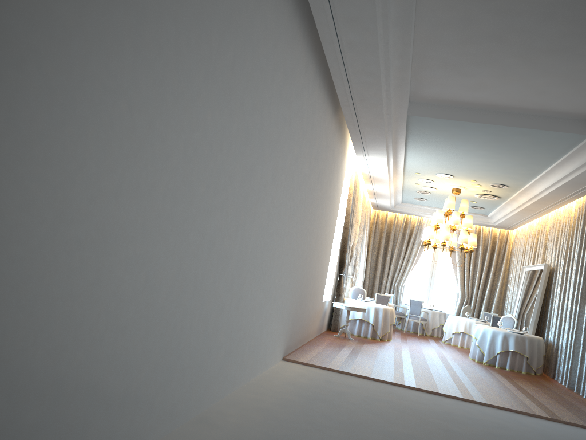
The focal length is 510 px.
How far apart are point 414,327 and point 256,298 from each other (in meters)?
12.0

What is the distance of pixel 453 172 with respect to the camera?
12.2 m

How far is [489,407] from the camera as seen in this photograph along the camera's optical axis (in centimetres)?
714

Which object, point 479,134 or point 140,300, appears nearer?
point 140,300

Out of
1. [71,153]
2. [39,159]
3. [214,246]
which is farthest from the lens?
[214,246]

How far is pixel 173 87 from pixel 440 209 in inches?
613

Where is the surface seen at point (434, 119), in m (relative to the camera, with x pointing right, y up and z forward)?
(2.43, 1.72, 8.72)

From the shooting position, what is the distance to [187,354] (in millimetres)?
4049

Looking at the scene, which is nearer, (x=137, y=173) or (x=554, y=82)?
(x=137, y=173)

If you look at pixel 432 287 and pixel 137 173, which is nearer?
pixel 137 173

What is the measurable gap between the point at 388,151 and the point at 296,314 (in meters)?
4.18

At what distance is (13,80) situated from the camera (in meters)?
1.92

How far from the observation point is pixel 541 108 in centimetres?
802

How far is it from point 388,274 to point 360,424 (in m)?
13.7

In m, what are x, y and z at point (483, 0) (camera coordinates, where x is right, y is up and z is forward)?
(2.04, 2.35, 5.43)

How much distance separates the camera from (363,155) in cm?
1106

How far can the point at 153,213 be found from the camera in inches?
124

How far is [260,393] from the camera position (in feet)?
18.4

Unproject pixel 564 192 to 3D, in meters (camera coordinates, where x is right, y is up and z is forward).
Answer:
(5.93, 0.59, 11.09)

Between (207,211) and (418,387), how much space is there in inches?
197

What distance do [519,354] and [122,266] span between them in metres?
10.9

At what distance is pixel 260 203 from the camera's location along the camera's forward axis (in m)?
5.37

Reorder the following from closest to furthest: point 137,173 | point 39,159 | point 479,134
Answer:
1. point 39,159
2. point 137,173
3. point 479,134
